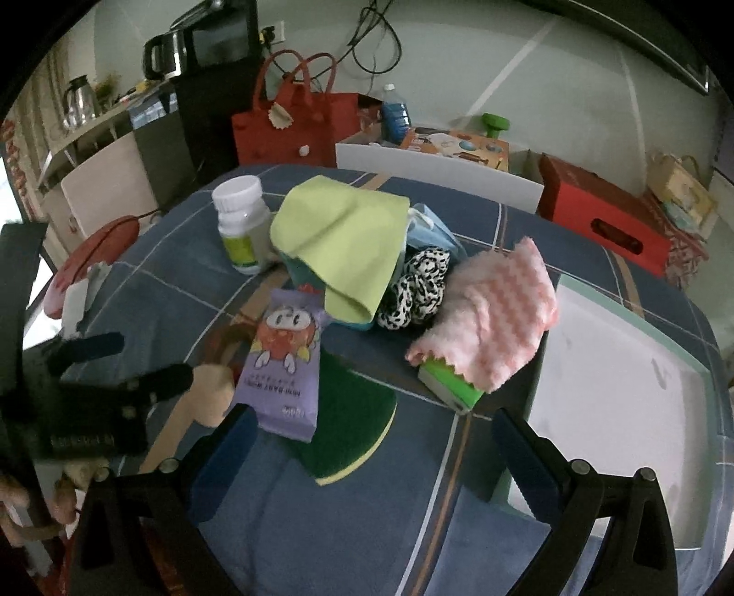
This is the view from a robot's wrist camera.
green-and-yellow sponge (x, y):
(x=353, y=431)
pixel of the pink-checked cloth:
(x=496, y=317)
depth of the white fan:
white fan not visible
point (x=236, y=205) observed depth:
9 inches
